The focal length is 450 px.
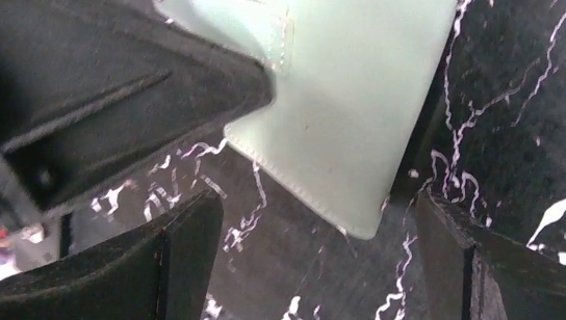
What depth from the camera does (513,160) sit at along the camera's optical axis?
0.460ft

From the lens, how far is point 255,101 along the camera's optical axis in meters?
0.158

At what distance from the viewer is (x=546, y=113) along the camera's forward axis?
0.129 metres

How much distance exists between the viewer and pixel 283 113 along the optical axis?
0.165m

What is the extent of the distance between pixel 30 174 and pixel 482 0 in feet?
0.453

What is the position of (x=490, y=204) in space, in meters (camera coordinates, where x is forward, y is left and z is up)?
(0.150, -0.073, -0.015)

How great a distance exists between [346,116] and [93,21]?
78 mm

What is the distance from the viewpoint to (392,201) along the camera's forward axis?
6.77 inches

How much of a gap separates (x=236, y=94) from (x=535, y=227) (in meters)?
0.111

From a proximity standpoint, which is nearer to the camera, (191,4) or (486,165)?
(486,165)

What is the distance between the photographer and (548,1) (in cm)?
11.8

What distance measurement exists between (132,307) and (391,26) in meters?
0.096

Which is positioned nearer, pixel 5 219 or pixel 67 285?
pixel 67 285

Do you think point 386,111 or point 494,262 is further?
point 386,111

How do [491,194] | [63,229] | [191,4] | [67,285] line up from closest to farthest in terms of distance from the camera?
1. [67,285]
2. [491,194]
3. [191,4]
4. [63,229]

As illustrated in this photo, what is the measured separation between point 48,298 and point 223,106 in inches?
3.73

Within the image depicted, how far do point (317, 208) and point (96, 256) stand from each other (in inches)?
3.51

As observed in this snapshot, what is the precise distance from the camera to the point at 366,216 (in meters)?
0.156

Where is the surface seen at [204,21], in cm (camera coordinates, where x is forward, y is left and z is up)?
(17.0, 2.8, 5.2)

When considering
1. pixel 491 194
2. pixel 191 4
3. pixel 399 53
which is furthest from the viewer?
pixel 191 4

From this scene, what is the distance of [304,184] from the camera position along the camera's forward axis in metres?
0.170

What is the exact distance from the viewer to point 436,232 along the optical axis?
0.387 feet

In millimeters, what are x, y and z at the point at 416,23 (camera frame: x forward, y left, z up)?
(121, -37, 38)
